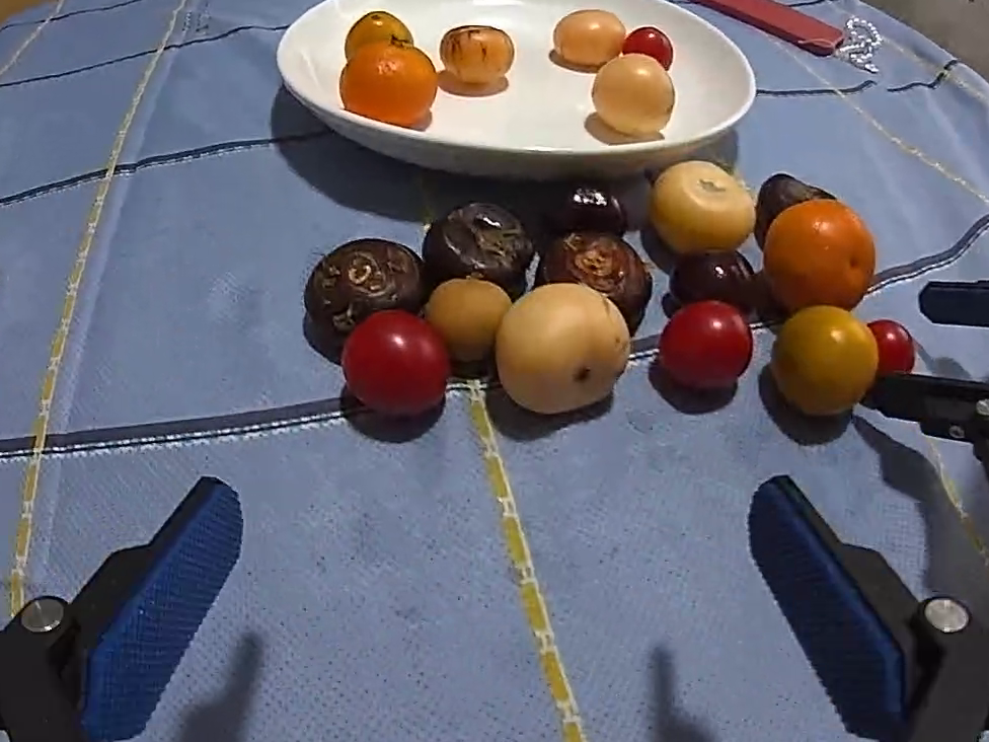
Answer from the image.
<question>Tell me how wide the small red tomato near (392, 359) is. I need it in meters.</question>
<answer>About 0.031 m</answer>
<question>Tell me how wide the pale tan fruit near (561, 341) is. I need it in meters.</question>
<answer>About 0.039 m</answer>
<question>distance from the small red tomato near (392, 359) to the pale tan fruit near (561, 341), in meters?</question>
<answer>About 0.049 m</answer>
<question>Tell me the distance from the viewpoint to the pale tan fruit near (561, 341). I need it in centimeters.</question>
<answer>About 17.5 cm</answer>
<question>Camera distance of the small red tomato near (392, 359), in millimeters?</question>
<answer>About 177 mm</answer>
